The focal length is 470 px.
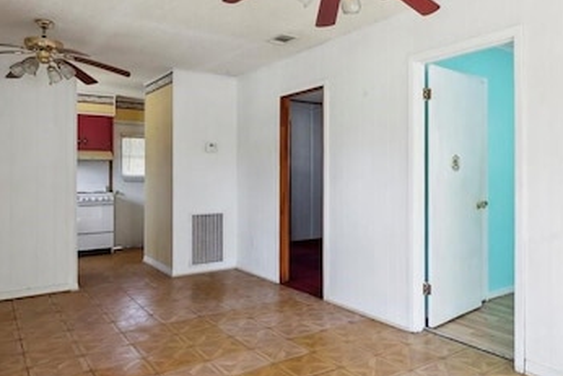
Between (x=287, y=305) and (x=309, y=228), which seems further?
(x=309, y=228)

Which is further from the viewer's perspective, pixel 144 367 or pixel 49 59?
pixel 49 59

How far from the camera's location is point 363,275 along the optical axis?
4.14 metres

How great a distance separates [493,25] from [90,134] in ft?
22.4

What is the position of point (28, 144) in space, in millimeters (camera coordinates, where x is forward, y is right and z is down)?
(5265, -2616, -471)

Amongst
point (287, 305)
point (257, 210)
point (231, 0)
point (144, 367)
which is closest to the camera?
point (231, 0)

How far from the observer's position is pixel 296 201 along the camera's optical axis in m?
8.31

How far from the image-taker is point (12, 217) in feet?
17.1

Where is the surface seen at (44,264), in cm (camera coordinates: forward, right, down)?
(534, -247, 80)

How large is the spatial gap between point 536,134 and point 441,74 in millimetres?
1149

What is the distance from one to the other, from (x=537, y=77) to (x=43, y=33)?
412 cm

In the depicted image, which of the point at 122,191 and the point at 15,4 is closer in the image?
the point at 15,4

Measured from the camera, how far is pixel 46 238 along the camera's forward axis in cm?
535

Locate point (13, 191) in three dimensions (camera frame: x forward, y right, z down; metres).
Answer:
(5.22, -2.73, 0.02)

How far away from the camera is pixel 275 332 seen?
3.76 m

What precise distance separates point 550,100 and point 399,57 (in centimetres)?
135

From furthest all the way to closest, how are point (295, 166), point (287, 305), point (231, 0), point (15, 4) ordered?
point (295, 166), point (287, 305), point (15, 4), point (231, 0)

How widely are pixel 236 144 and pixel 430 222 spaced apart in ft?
10.7

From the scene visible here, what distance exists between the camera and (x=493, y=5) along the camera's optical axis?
2922mm

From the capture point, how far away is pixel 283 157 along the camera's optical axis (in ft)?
17.6

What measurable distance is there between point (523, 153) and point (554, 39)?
0.70 metres

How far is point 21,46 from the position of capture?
4.92 metres

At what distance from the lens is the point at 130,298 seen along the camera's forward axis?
4952 millimetres
